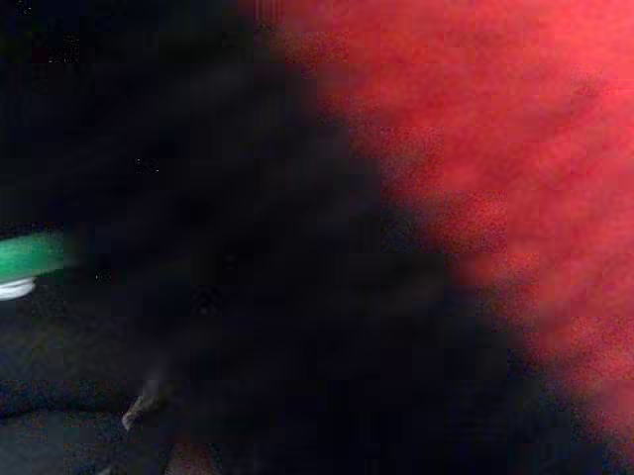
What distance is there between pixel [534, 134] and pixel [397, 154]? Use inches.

0.7 in

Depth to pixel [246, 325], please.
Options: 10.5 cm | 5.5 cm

5.5 cm

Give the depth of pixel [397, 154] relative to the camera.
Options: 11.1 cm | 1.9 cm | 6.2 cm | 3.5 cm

6.2 cm

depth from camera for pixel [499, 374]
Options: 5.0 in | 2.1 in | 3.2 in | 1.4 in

2.1 in

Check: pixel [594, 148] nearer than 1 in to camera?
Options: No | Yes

No

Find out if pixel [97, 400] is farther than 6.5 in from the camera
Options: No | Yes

No

